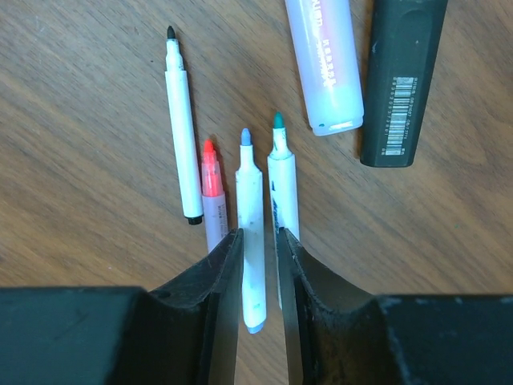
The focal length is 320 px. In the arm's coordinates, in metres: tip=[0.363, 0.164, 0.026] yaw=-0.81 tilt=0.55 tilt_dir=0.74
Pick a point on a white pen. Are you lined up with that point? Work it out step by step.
White pen: pixel (179, 99)
Spot straight below the gripper: (259, 229)
Error right in the image ≈ -0.034 m
Error up in the image ≈ 0.061 m
Image right, in the arm's axes = (cos(yaw), sin(yaw)) = (cos(-0.81), sin(-0.81)) = (0.689, -0.724)
Image up, in the arm's axes = (-sin(yaw), cos(yaw)) = (0.724, 0.689)
Move = error right × image right + error up × image up = -0.034 × (0.689, -0.724) + 0.061 × (0.724, 0.689) = (0.021, 0.067) m
Target = tip + move = (0.363, 0.164) + (0.021, 0.067) = (0.384, 0.231) m
Distance to move = √(0.021² + 0.067²) = 0.070 m
Lined up (within 0.02 m)? 0.070 ≥ 0.02, so no
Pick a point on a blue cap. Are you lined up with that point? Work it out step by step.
Blue cap: pixel (246, 135)
Spot straight below the gripper: (259, 229)
Error right in the image ≈ -0.005 m
Error up in the image ≈ 0.045 m
Image right, in the arm's axes = (cos(yaw), sin(yaw)) = (cos(-0.81), sin(-0.81)) = (0.689, -0.724)
Image up, in the arm's axes = (-sin(yaw), cos(yaw)) = (0.724, 0.689)
Move = error right × image right + error up × image up = -0.005 × (0.689, -0.724) + 0.045 × (0.724, 0.689) = (0.029, 0.035) m
Target = tip + move = (0.363, 0.164) + (0.029, 0.035) = (0.392, 0.199) m
Distance to move = √(0.029² + 0.035²) = 0.045 m
Lined up (within 0.02 m)? 0.045 ≥ 0.02, so no
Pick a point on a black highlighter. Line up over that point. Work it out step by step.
Black highlighter: pixel (406, 26)
Spot straight below the gripper: (259, 229)
Error right in the image ≈ 0.056 m
Error up in the image ≈ 0.088 m
Image right, in the arm's axes = (cos(yaw), sin(yaw)) = (cos(-0.81), sin(-0.81)) = (0.689, -0.724)
Image up, in the arm's axes = (-sin(yaw), cos(yaw)) = (0.724, 0.689)
Move = error right × image right + error up × image up = 0.056 × (0.689, -0.724) + 0.088 × (0.724, 0.689) = (0.102, 0.020) m
Target = tip + move = (0.363, 0.164) + (0.102, 0.020) = (0.465, 0.184) m
Distance to move = √(0.102² + 0.020²) = 0.104 m
Lined up before moving (within 0.02 m)? 0.104 ≥ 0.02, so no
